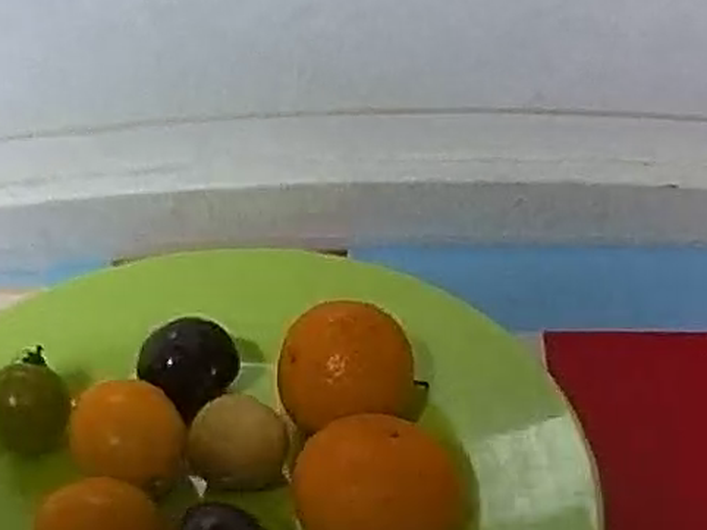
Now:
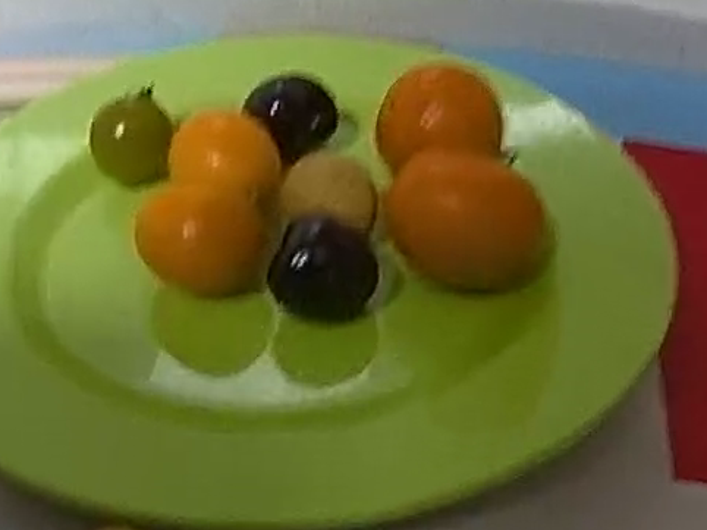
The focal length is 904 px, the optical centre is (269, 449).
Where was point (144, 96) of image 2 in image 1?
[34, 360]
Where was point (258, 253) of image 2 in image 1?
out of view
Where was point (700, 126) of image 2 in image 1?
[626, 303]
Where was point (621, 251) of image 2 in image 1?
[547, 500]
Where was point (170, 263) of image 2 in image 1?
out of view
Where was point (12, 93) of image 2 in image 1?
out of view
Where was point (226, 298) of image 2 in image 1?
out of view
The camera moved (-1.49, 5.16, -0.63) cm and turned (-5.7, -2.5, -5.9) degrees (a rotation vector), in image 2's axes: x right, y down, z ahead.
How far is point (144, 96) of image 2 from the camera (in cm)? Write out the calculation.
Same point in image 1: (34, 360)
Lens distortion: too large to triangulate
Depth by eye ≈ 26.8 cm
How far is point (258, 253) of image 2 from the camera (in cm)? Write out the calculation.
Same point in image 1: out of view, so can't triangulate
Depth by eye ≈ 23.0 cm
